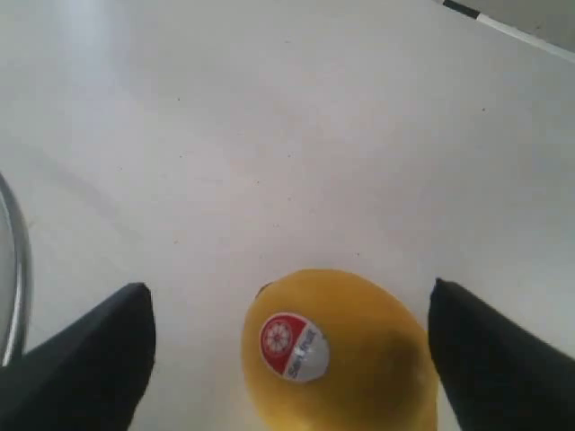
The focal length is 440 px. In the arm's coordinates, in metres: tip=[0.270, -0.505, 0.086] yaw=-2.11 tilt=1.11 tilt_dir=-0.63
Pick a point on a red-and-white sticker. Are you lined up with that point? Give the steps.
Red-and-white sticker: at (294, 347)
Going straight down, the gripper lands at: (285, 328)
Error right in the picture ≈ 0.002 m
Error up in the picture ≈ -0.006 m
Picture right, in the arm's axes = (cos(yaw), sin(yaw)) = (cos(-2.11), sin(-2.11)) = (-0.513, -0.858)
Picture up, in the arm's axes = (-sin(yaw), cos(yaw)) = (0.858, -0.513)
Move = error right * picture right + error up * picture up = 0.002 * (-0.513, -0.858) + (-0.006) * (0.858, -0.513) = (-0.006, 0.001) m
New position = tip + move = (0.270, -0.505) + (-0.006, 0.001) = (0.264, -0.504) m
Length of the move = sqrt((-0.006)^2 + 0.001^2) = 0.006 m
Lined up (within 0.02 m)? 0.006 < 0.02, so yes
